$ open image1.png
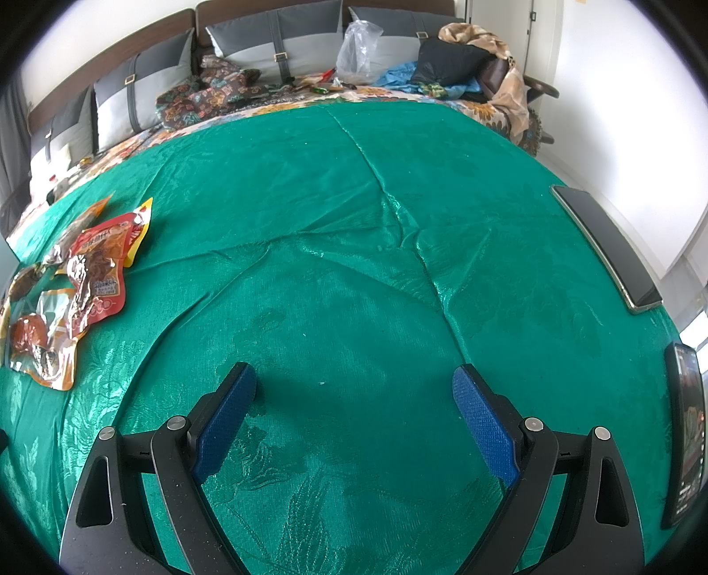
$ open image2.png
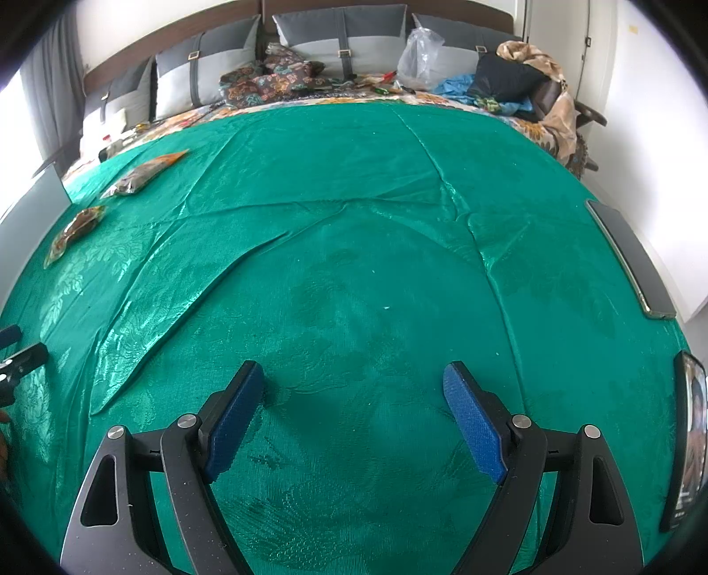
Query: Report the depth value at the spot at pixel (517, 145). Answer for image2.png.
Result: ~30.5 cm
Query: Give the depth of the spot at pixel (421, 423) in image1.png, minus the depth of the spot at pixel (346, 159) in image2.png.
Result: -14.2 cm
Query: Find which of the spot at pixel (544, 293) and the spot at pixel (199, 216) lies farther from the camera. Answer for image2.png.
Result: the spot at pixel (199, 216)
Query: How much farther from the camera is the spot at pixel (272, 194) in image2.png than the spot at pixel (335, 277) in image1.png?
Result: 5.9 cm
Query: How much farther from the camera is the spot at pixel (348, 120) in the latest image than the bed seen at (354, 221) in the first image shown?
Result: 15.2 cm
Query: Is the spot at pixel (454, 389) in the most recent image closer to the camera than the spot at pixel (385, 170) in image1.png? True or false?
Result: true
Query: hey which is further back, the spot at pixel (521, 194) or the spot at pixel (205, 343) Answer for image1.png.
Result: the spot at pixel (521, 194)
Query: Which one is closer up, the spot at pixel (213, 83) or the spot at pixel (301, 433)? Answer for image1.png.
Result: the spot at pixel (301, 433)
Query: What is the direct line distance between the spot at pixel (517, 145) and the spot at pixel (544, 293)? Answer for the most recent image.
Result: ~30.3 cm
